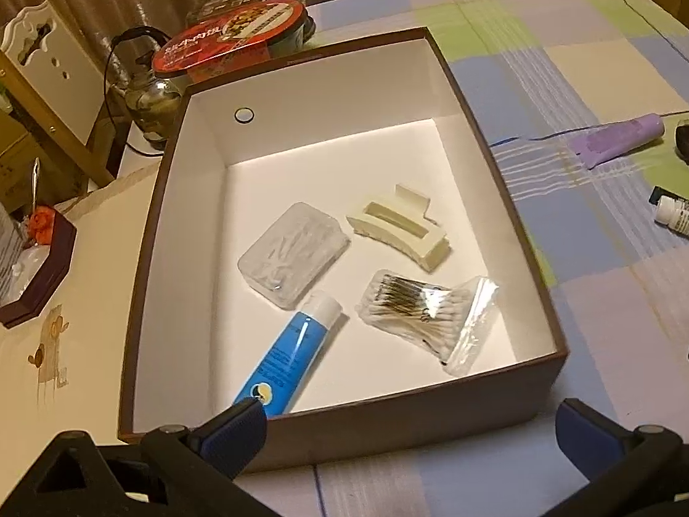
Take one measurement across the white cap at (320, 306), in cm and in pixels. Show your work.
Real size: about 2.8 cm
Edges: (307, 298), (338, 318)
Size in the image = sqrt((338 - 307)^2 + (318 - 298)^2) = 37 px
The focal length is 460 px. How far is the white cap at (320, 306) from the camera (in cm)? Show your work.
Depth = focal length * real size / size in the image = 460 * 2.8 / 37 = 34.8 cm
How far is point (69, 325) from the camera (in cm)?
72.0
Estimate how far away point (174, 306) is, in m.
0.304
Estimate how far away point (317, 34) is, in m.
0.609
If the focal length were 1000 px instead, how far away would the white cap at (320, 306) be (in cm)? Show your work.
Depth = focal length * real size / size in the image = 1000 * 2.8 / 37 = 75.7 cm
